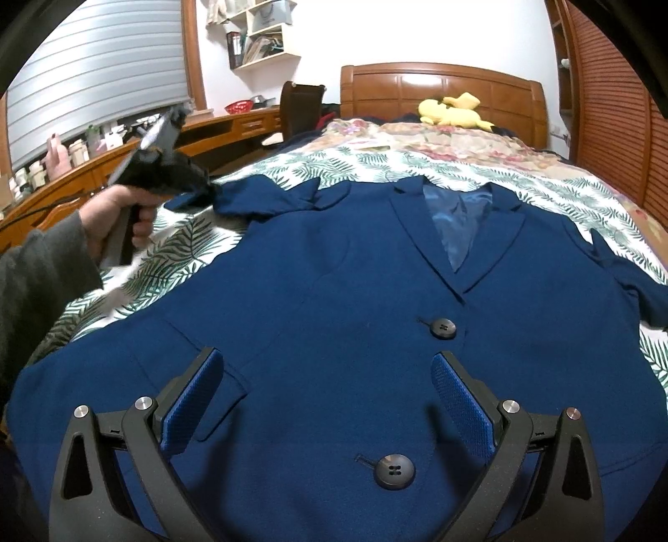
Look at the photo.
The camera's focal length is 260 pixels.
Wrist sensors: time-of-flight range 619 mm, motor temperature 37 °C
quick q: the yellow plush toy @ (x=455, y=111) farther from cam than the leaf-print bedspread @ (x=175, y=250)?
yes
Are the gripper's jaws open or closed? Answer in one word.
Open
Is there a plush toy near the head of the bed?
Yes, there is one near the head of the bed.
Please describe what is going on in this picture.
A garment is spread out on a bed in a bedroom, with the gripper's two jaws above it. On the left, a hand holds a dark device. A long desk runs beneath the window, and shelves hang on the far wall.
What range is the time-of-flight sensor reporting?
619 mm
